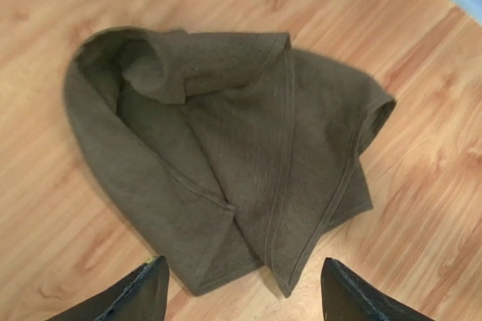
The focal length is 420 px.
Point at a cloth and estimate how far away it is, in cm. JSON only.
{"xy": [228, 123], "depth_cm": 45.6}
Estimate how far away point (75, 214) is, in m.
0.42
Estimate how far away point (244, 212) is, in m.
0.44
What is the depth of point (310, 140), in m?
0.47
